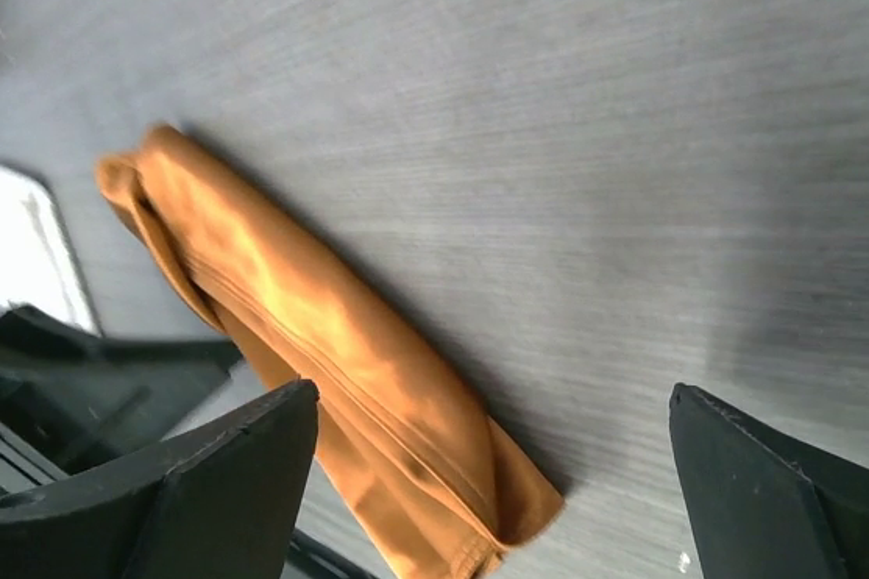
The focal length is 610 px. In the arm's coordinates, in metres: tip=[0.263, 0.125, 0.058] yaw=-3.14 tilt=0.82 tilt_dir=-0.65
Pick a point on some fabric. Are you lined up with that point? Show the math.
Fabric: at (439, 486)
Spot straight below the gripper: (592, 336)
Gap right in the image ~ -0.037 m
Gap up in the image ~ -0.056 m
Image right, in the arm's axes = (cos(yaw), sin(yaw)) = (cos(-3.14), sin(-3.14)) = (-1.000, -0.002)
Image up, in the arm's axes = (-sin(yaw), cos(yaw)) = (0.002, -1.000)
Move = gap right * image right + gap up * image up = -0.037 * (-1.000, -0.002) + (-0.056) * (0.002, -1.000) = (0.037, 0.056) m
Target = tip + move = (0.263, 0.125) + (0.037, 0.056) = (0.300, 0.181) m
Length of the move = sqrt(0.037**2 + 0.056**2) = 0.067 m
Lined up (within 0.02 m)? 0.067 >= 0.02, so no
